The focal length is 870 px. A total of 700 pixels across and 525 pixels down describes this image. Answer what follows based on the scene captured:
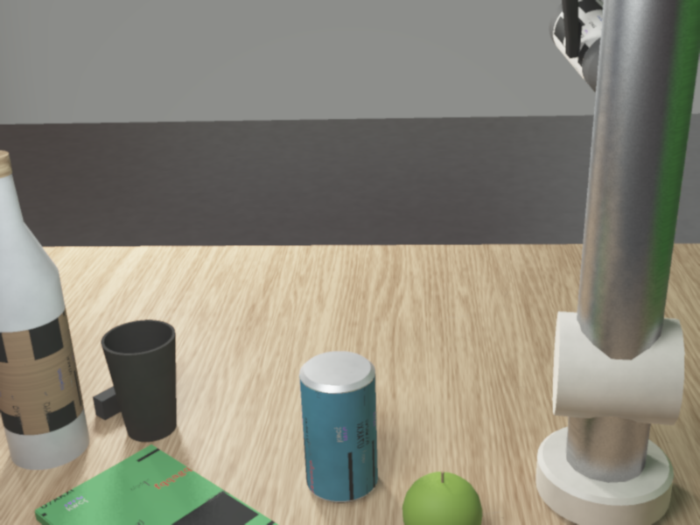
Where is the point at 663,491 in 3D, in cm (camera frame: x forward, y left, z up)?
(72.5, -26.2, -19.1)

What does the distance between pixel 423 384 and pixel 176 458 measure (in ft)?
0.907

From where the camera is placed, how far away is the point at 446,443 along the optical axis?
849mm

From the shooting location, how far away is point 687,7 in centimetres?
56.9

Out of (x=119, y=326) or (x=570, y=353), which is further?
(x=119, y=326)

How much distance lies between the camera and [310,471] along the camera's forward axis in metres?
0.771

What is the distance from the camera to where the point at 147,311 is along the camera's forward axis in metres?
1.132

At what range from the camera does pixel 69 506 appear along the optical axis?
764 mm

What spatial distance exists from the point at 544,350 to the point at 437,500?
36.7cm

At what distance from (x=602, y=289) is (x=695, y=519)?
23.3cm

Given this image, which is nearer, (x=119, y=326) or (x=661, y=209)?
(x=661, y=209)

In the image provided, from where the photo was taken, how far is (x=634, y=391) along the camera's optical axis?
0.683 metres

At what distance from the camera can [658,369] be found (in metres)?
0.677

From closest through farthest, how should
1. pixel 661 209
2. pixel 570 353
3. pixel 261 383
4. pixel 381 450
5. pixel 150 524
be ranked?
pixel 661 209 < pixel 570 353 < pixel 150 524 < pixel 381 450 < pixel 261 383

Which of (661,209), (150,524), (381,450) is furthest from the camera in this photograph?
(381,450)

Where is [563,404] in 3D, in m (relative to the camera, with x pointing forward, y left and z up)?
(0.702, -0.173, -0.115)

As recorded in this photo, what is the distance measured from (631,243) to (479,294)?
0.509m

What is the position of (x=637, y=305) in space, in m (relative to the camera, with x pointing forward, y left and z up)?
(0.662, -0.219, -0.033)

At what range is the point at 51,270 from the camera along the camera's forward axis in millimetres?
784

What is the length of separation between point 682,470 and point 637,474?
8.8 cm

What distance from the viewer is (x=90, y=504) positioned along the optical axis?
2.511 feet

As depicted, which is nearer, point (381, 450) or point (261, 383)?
point (381, 450)

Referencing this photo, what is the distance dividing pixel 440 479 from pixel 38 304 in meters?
0.383
